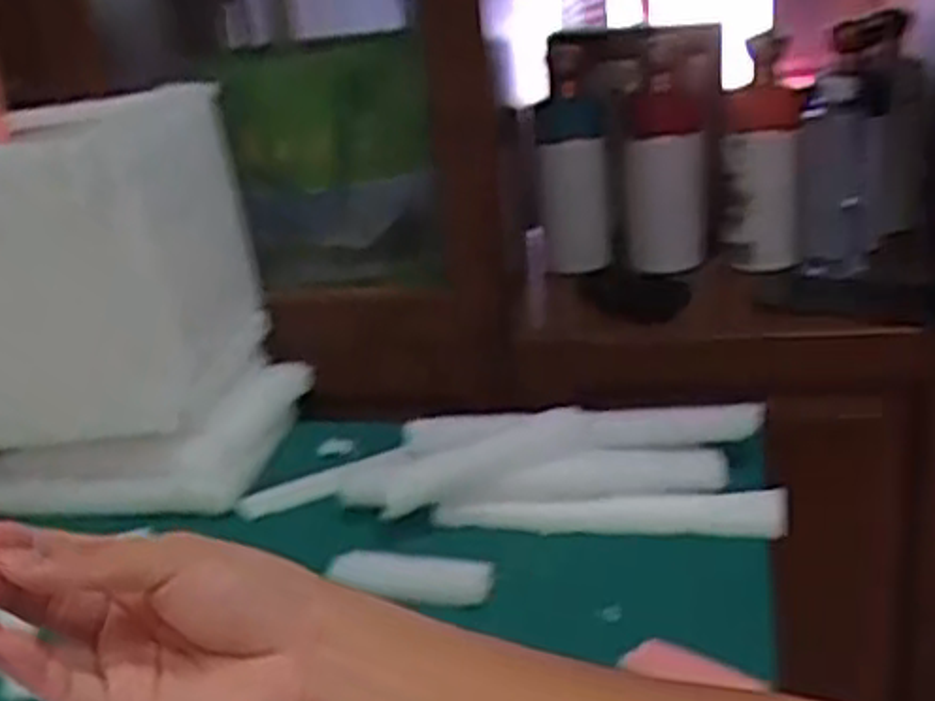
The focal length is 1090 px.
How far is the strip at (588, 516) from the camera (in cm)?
77.9
